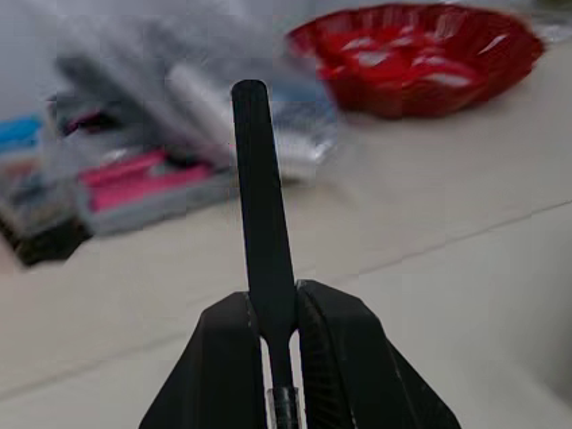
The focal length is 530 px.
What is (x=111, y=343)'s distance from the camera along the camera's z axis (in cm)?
29.5

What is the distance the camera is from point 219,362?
2.72 inches

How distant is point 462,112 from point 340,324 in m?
0.473

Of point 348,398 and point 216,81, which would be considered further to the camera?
point 216,81

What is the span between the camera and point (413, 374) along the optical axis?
0.234 feet

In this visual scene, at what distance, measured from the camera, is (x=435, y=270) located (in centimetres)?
32.8

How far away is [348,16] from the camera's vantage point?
2.047 ft

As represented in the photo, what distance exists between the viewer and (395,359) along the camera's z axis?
0.239ft

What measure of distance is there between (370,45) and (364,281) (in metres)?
0.366

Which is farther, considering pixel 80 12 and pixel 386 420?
pixel 80 12

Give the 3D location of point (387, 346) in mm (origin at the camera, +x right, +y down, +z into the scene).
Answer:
(14, 18, 74)

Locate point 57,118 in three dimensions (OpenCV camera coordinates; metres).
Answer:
(-0.202, -0.086, 0.458)

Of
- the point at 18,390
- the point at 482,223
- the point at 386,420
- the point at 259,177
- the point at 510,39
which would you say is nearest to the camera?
the point at 386,420

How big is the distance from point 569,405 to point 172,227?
0.274 meters

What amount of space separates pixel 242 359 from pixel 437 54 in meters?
0.580

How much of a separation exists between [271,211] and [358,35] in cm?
55.9

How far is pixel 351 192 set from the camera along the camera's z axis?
41.6 cm

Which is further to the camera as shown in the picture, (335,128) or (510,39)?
(510,39)

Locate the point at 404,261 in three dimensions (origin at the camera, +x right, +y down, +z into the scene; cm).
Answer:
(7.3, 2.9, 33.8)

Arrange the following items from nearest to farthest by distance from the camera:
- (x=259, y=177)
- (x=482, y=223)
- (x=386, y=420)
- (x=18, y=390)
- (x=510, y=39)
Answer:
(x=386, y=420)
(x=259, y=177)
(x=18, y=390)
(x=482, y=223)
(x=510, y=39)

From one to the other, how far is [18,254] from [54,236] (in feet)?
0.097

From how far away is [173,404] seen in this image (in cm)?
6.6

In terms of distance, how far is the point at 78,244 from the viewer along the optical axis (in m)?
0.378
